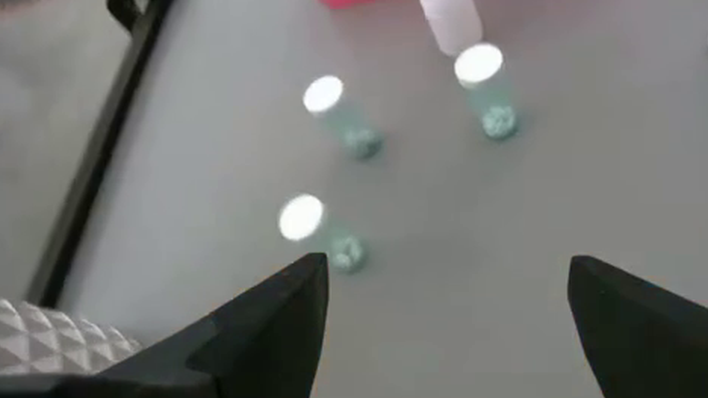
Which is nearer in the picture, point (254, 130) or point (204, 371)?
point (204, 371)

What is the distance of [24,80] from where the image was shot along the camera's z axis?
2.25m

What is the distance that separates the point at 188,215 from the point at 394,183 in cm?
17.0

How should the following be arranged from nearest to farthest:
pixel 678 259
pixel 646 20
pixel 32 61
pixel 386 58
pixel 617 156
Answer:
pixel 678 259 < pixel 617 156 < pixel 646 20 < pixel 386 58 < pixel 32 61

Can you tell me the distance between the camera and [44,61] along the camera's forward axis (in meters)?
2.24

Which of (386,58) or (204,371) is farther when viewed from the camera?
(386,58)

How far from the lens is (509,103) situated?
28.6 cm

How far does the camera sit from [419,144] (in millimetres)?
324

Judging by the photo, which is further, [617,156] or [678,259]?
[617,156]

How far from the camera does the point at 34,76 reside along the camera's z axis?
7.304 feet

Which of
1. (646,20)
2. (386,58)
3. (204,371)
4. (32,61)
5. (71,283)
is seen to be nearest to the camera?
(204,371)

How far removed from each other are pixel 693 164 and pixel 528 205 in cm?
8.8

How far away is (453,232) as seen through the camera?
28.6 cm

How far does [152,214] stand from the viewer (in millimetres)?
410

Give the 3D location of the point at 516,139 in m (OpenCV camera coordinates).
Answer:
(0.101, -0.036, 0.293)

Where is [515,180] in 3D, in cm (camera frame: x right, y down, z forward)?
(9.6, -1.1, 28.2)

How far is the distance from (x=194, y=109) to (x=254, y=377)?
0.41m

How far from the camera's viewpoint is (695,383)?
2.48 inches

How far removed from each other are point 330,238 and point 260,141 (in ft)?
0.47

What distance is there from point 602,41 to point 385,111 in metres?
0.15

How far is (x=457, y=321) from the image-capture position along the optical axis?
0.26 metres

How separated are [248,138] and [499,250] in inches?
8.78

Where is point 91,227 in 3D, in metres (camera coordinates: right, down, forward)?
(-0.219, 0.024, 0.436)
